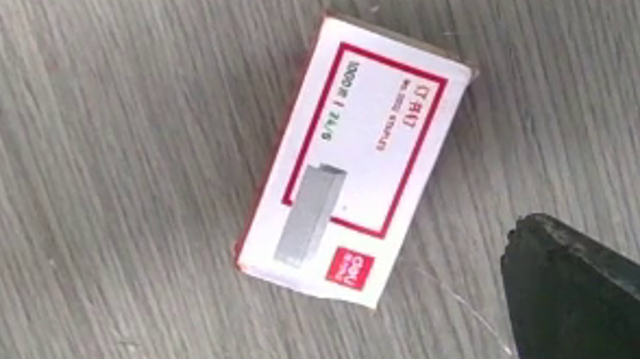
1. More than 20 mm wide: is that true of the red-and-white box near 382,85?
Yes
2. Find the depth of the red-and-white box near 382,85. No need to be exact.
222 mm
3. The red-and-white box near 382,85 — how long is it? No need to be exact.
67 mm
